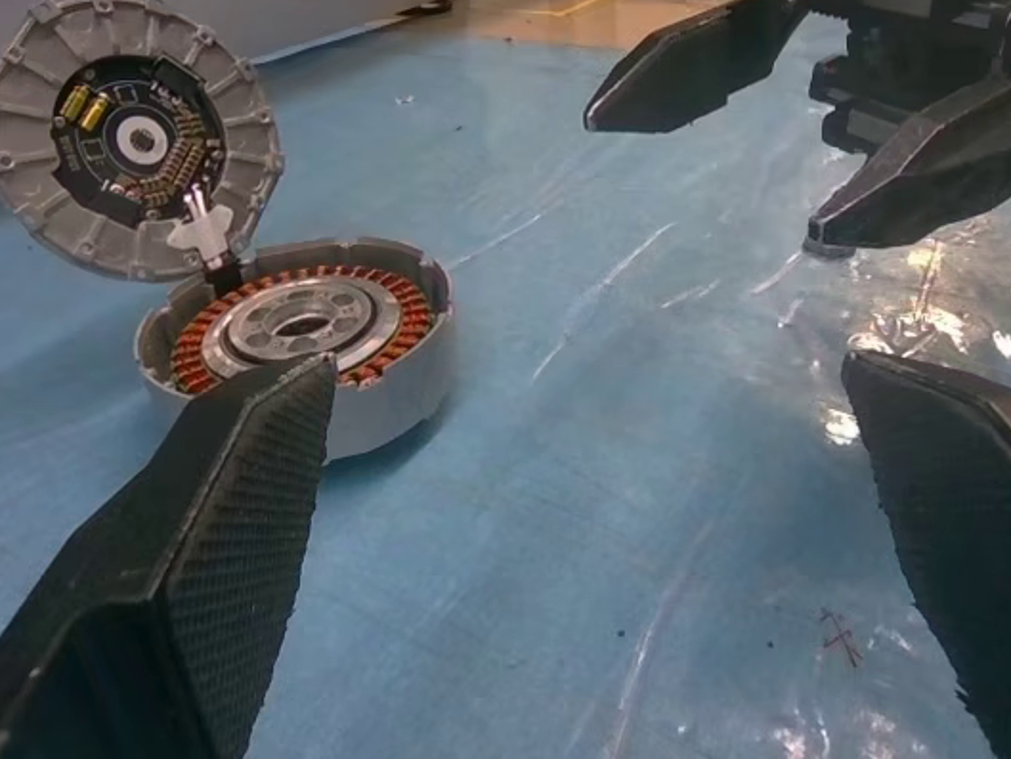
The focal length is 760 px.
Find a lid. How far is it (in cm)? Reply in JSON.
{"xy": [113, 109], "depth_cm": 20.3}
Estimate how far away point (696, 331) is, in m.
0.28
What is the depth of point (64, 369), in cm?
27.5
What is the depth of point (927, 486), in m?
0.08
